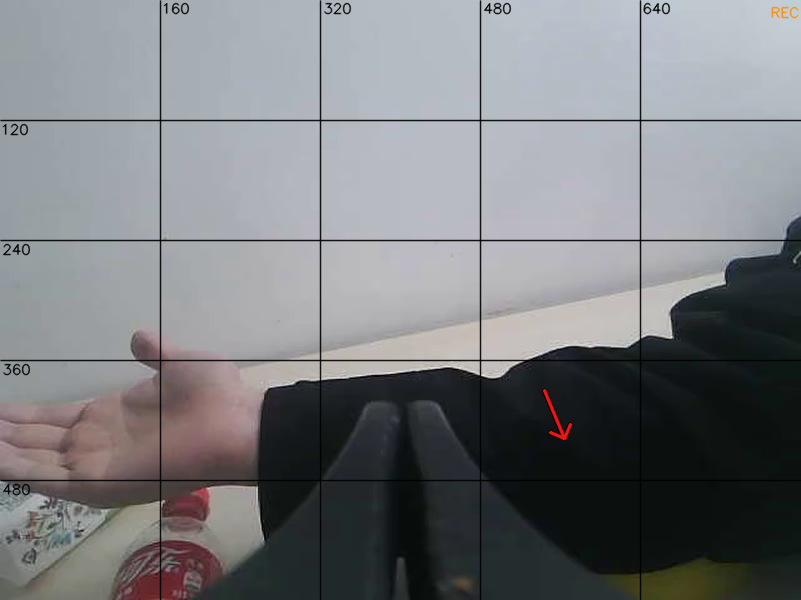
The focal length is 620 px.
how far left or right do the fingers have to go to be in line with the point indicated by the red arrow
right by 3.0 inches
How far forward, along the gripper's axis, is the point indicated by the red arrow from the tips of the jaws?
around 5.1 inches
